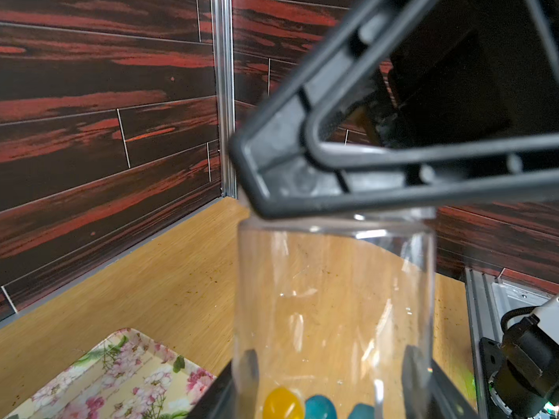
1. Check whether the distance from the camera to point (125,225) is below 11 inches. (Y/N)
N
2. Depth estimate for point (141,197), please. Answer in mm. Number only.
632
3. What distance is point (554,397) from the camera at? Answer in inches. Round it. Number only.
11
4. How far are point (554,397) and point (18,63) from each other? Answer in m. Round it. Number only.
0.81
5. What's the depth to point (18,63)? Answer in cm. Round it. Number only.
42
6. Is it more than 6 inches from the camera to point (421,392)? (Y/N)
N
